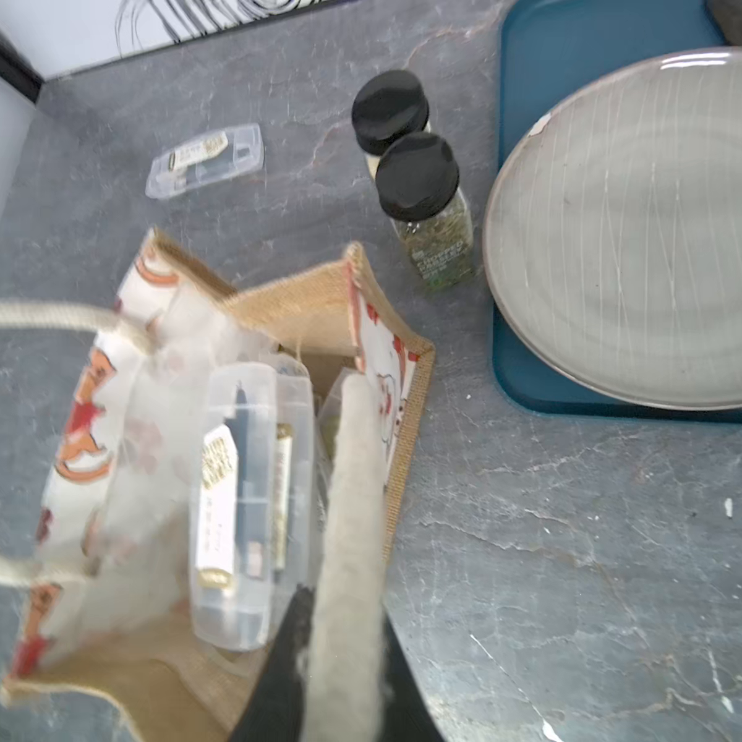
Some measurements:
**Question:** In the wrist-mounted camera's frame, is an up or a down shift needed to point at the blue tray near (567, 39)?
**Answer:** Direction: up.

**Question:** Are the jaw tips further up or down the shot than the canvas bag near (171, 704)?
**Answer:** The jaw tips are further up in the shot.

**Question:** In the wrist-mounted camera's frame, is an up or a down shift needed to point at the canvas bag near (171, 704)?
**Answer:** Direction: down.

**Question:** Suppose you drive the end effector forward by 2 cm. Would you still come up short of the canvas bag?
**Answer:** yes

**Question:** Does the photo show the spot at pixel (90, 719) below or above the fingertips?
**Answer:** The spot at pixel (90, 719) appears below the fingertips in the photo.

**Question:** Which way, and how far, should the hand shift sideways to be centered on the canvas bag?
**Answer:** Something like 6.9 cm to the left.

